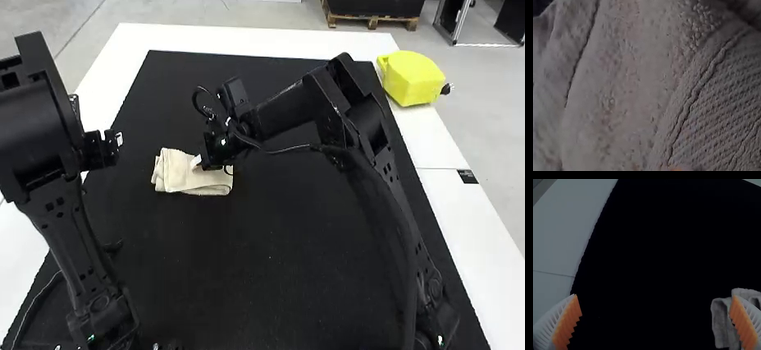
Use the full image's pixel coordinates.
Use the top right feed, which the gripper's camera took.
Quick check: how far is the terry towel seen at (639,59) from the surface at (612,45) in m?
Answer: 0.015 metres
Find the distance between the terry towel seen at (639,59) and the camera.
(A) 0.146 metres
(B) 0.103 metres
Answer: (A) 0.146 metres
closer to camera: the surface at (676,119) or the surface at (536,118)?
(A) the surface at (676,119)
(B) the surface at (536,118)
Answer: (A) the surface at (676,119)
What's the distance to the surface at (612,45) from the camera position?
(A) 0.089 metres
(B) 0.156 metres
(C) 0.050 metres
Answer: (B) 0.156 metres
